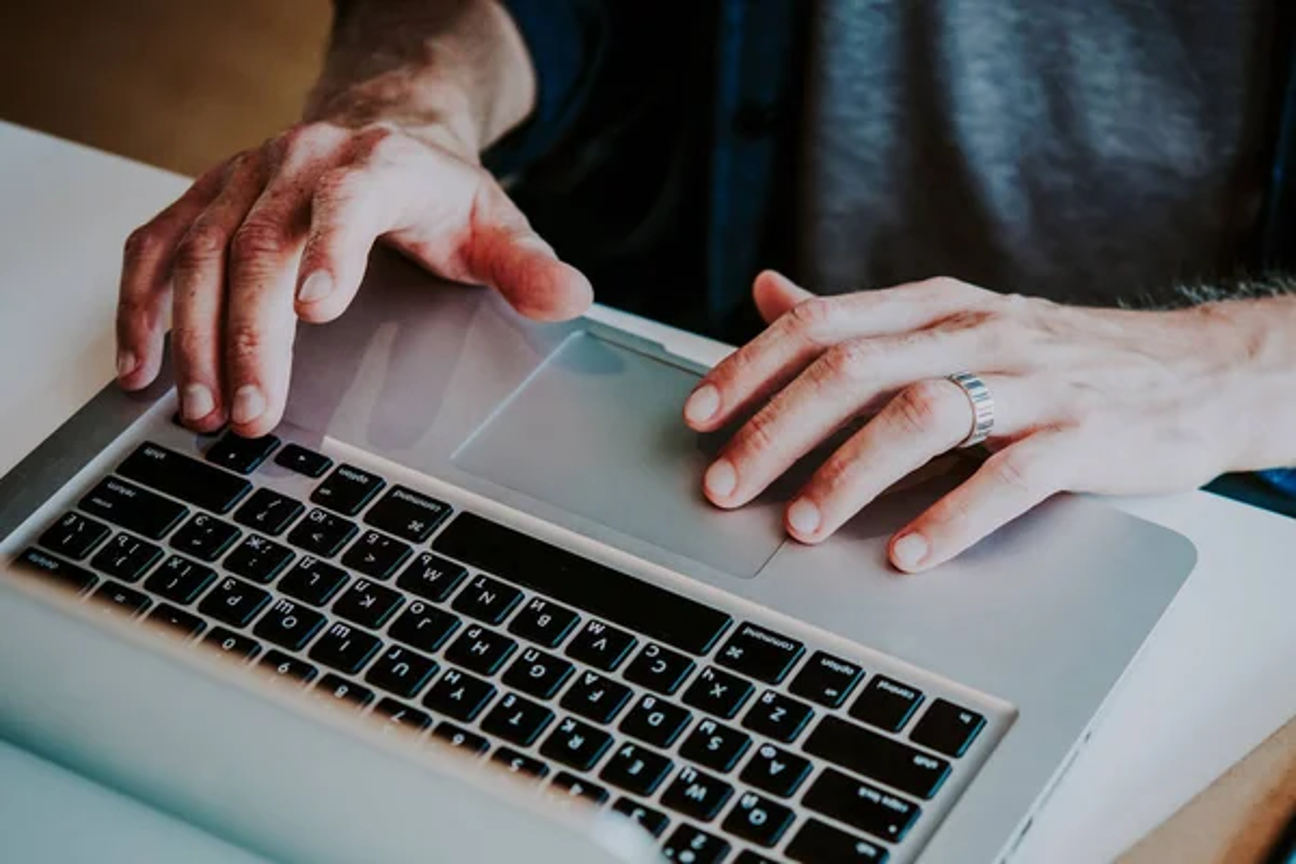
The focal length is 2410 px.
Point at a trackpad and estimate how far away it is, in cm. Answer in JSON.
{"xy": [618, 454], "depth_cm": 76.2}
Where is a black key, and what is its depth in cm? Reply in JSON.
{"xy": [582, 584], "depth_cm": 71.5}
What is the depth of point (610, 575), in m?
0.72
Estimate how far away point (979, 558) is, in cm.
72.6
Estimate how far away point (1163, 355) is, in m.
0.82
